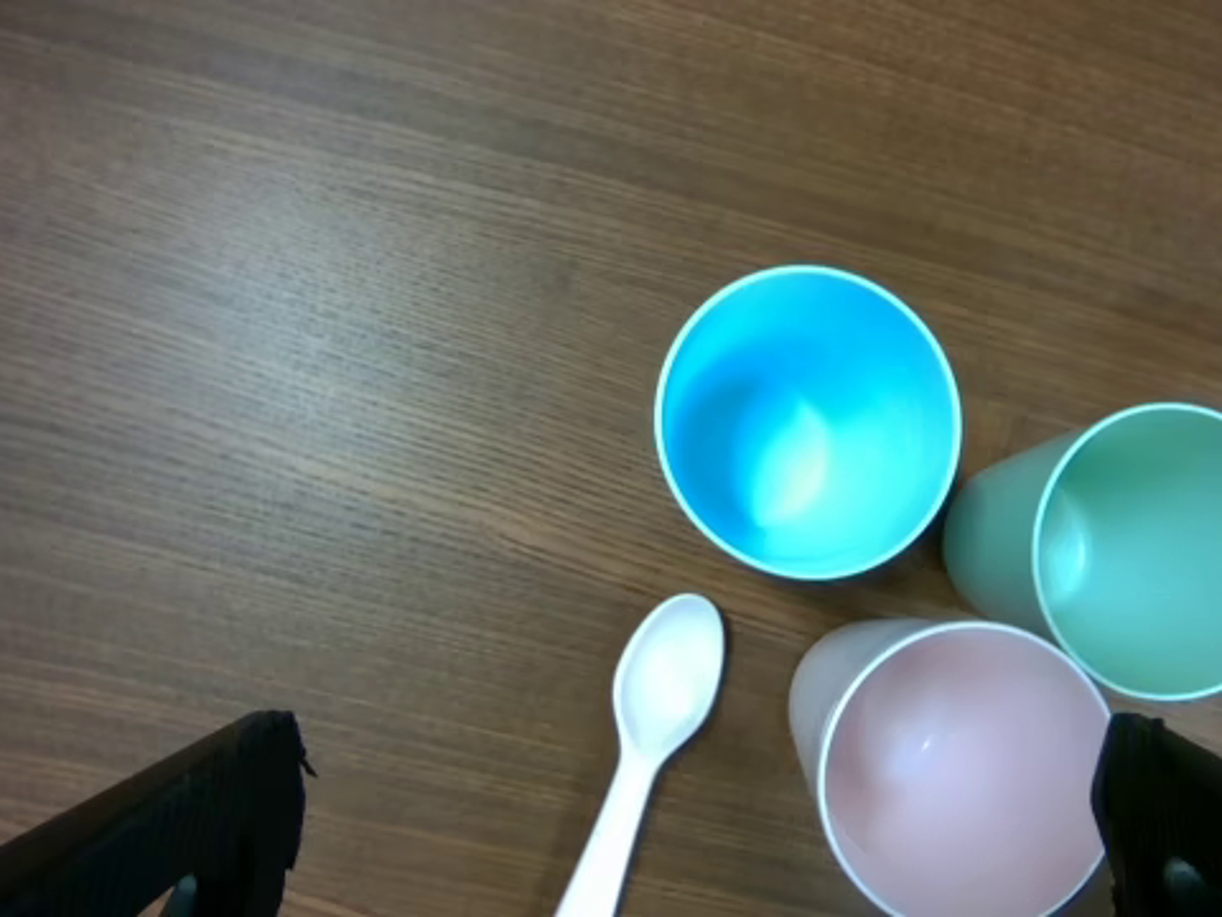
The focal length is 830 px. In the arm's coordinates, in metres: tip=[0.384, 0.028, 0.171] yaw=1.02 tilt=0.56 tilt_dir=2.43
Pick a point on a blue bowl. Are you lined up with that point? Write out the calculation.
Blue bowl: at (808, 390)
Spot straight below the gripper: (646, 615)
Offset right in the image: about 0.053 m
Offset up in the image: about 0.075 m
Image right, in the arm's axes = (cos(yaw), sin(yaw)) = (cos(1.02), sin(1.02)) = (0.523, 0.852)
Image up, in the arm's axes = (-sin(yaw), cos(yaw)) = (-0.852, 0.523)
Move = offset right * image right + offset up * image up = 0.053 * (0.523, 0.852) + 0.075 * (-0.852, 0.523) = (-0.036, 0.084) m
New position = tip + move = (0.384, 0.028) + (-0.036, 0.084) = (0.348, 0.112) m
Distance to move = sqrt((-0.036)^2 + 0.084^2) = 0.091 m
Lined up (within 0.02 m)? 0.091 >= 0.02, so no
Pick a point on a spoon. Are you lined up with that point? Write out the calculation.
Spoon: at (665, 683)
Spot straight below the gripper: (646, 615)
Offset right in the image: about 0.006 m
Offset up in the image: about -0.022 m
Image right, in the arm's axes = (cos(yaw), sin(yaw)) = (cos(1.02), sin(1.02)) = (0.523, 0.852)
Image up, in the arm's axes = (-sin(yaw), cos(yaw)) = (-0.852, 0.523)
Move = offset right * image right + offset up * image up = 0.006 * (0.523, 0.852) + (-0.022) * (-0.852, 0.523) = (0.022, -0.006) m
New position = tip + move = (0.384, 0.028) + (0.022, -0.006) = (0.406, 0.022) m
Distance to move = sqrt(0.022^2 + (-0.006)^2) = 0.023 m
Lined up (within 0.02 m)? 0.023 >= 0.02, so no
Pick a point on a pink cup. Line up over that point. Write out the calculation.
Pink cup: at (1004, 852)
Spot straight below the gripper: (646, 615)
Offset right in the image: about 0.092 m
Offset up in the image: about -0.055 m
Image right, in the arm's axes = (cos(yaw), sin(yaw)) = (cos(1.02), sin(1.02)) = (0.523, 0.852)
Image up, in the arm's axes = (-sin(yaw), cos(yaw)) = (-0.852, 0.523)
Move = offset right * image right + offset up * image up = 0.092 * (0.523, 0.852) + (-0.055) * (-0.852, 0.523) = (0.095, 0.050) m
New position = tip + move = (0.384, 0.028) + (0.095, 0.050) = (0.479, 0.078) m
Distance to move = sqrt(0.095^2 + 0.050^2) = 0.107 m
Lined up before the move (within 0.02 m)? 0.107 >= 0.02, so no
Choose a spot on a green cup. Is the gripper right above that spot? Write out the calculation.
Green cup: at (1129, 533)
Spot straight below the gripper: (646, 615)
Offset right in the image: about 0.159 m
Offset up in the image: about 0.028 m
Image right, in the arm's axes = (cos(yaw), sin(yaw)) = (cos(1.02), sin(1.02)) = (0.523, 0.852)
Image up, in the arm's axes = (-sin(yaw), cos(yaw)) = (-0.852, 0.523)
Move = offset right * image right + offset up * image up = 0.159 * (0.523, 0.852) + 0.028 * (-0.852, 0.523) = (0.059, 0.150) m
New position = tip + move = (0.384, 0.028) + (0.059, 0.150) = (0.443, 0.178) m
Distance to move = sqrt(0.059^2 + 0.150^2) = 0.161 m
Lined up (within 0.02 m)? 0.161 >= 0.02, so no
